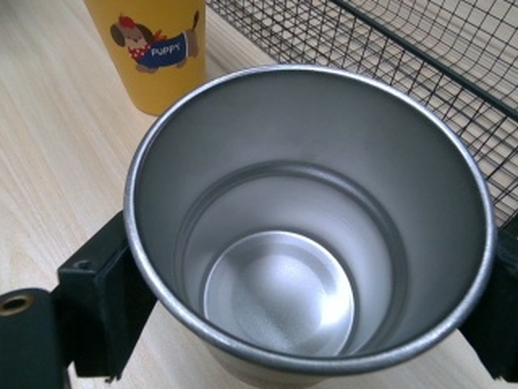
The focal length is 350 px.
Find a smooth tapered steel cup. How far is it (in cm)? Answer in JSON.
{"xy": [309, 224], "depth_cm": 13.6}
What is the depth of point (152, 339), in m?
0.179
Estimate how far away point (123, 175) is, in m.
0.235
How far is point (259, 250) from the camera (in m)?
0.141
